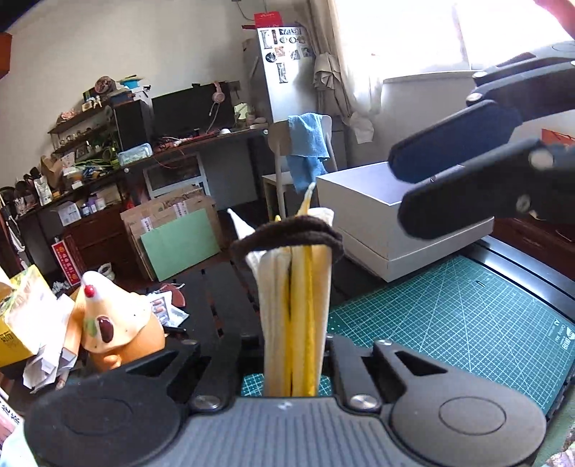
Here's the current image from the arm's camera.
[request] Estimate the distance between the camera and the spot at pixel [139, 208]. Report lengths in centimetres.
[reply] 142.5 centimeters
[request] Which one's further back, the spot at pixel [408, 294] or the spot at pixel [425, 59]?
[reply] the spot at pixel [425, 59]
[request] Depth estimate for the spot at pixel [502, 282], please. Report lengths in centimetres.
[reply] 31.5 centimeters
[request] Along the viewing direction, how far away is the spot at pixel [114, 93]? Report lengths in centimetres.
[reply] 119.5 centimeters
